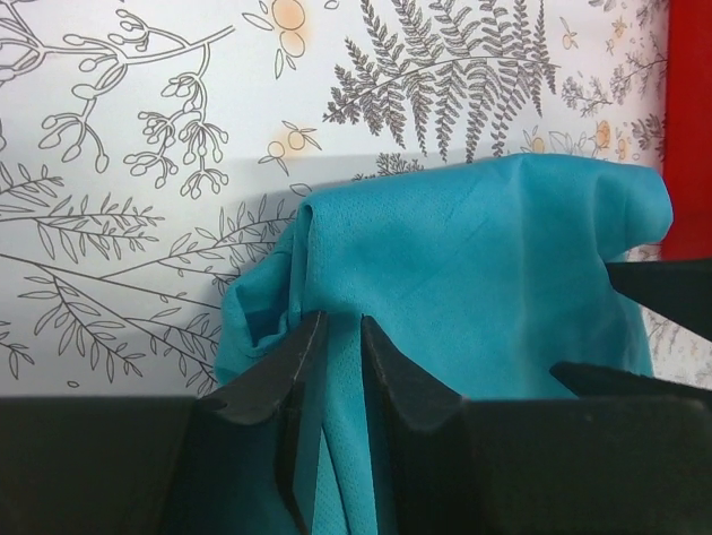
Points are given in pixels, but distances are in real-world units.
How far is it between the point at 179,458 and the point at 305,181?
139 millimetres

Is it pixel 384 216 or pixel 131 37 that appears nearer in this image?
pixel 131 37

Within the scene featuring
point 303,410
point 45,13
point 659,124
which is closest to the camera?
point 303,410

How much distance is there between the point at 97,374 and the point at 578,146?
0.896 ft

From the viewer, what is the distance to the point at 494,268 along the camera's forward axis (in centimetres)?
20.8

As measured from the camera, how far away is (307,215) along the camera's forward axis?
148 mm

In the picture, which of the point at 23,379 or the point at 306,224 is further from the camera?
the point at 306,224

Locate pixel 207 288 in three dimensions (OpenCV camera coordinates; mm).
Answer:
(-49, 7, 144)

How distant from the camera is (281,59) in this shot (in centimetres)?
15.3

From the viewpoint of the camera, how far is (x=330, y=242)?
148mm

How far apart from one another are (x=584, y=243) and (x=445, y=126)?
105mm

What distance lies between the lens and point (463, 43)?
205 mm

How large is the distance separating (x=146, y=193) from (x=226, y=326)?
0.153 ft

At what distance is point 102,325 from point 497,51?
0.211m

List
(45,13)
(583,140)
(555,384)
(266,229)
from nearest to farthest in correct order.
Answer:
(45,13)
(266,229)
(555,384)
(583,140)

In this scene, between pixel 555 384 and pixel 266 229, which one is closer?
pixel 266 229

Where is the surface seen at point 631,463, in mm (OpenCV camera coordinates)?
(19, 14, 31)

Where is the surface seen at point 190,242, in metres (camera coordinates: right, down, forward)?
(-0.053, -0.008, 0.139)

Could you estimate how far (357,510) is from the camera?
0.503 feet

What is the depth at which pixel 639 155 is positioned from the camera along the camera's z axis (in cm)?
31.6

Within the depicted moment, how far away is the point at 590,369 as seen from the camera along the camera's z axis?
8.07 inches

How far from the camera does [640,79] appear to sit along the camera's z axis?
30.9 cm

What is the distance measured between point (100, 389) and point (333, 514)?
86 millimetres
